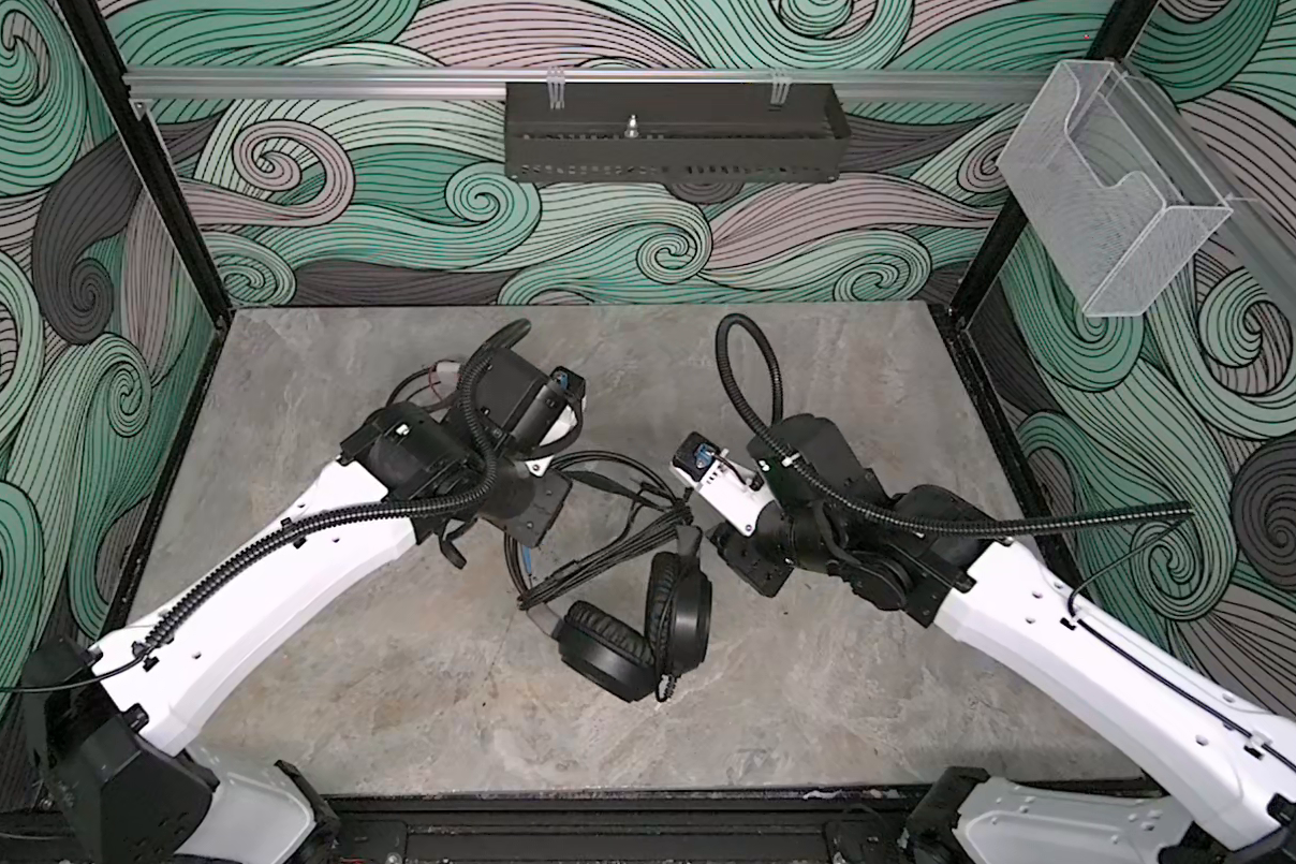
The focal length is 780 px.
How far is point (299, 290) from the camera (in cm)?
126.0
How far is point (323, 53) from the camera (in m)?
0.97
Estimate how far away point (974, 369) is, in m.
1.25
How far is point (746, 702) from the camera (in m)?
0.85
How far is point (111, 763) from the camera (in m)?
0.38
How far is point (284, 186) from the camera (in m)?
1.12
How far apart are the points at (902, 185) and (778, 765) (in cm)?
80.3
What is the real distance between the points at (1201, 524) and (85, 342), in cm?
127.9
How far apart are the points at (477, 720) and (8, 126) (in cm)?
79.5
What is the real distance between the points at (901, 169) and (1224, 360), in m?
0.45
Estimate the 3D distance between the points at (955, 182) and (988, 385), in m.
0.33
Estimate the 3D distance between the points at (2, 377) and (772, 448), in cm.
76.6
